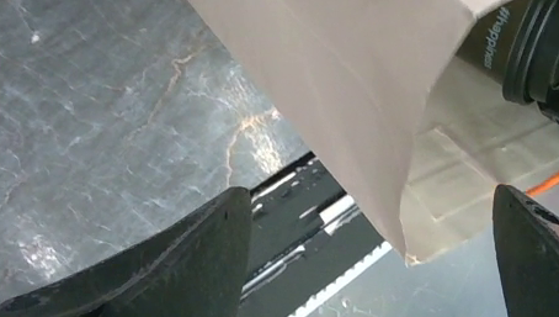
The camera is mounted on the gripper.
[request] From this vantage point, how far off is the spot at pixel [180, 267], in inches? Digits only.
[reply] 3.9
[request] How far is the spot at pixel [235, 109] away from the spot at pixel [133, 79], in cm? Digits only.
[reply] 7.3
